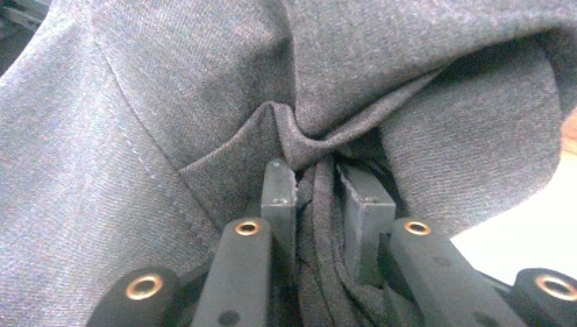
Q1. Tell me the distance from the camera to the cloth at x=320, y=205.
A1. approx. 8.6 centimeters

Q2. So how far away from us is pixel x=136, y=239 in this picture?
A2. approx. 8.8 centimeters

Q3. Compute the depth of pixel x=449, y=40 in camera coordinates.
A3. approx. 6.7 centimeters

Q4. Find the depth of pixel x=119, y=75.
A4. approx. 9.2 centimeters

